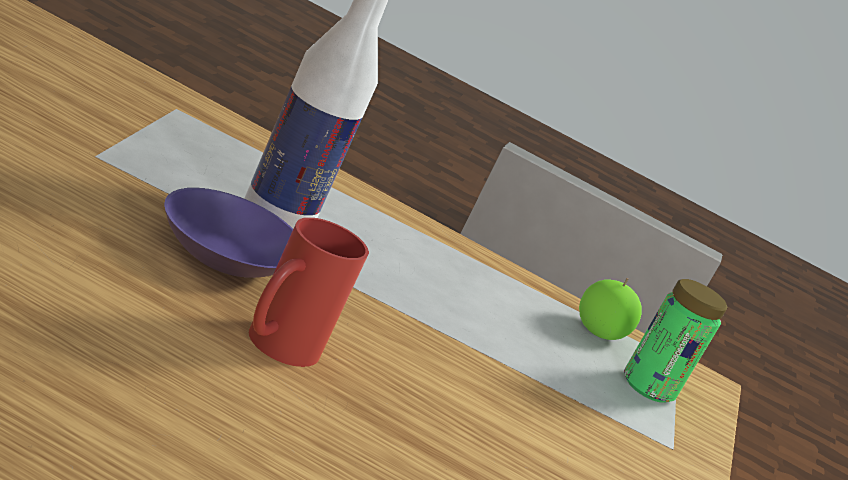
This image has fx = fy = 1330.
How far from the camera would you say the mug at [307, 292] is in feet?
4 feet.
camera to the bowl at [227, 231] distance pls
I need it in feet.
4 feet.
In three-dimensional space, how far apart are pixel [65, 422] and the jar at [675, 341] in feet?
2 feet.
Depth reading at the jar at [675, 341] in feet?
4 feet.
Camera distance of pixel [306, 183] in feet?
4 feet.
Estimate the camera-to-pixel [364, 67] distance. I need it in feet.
4 feet.
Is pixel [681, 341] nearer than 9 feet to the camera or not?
Yes.
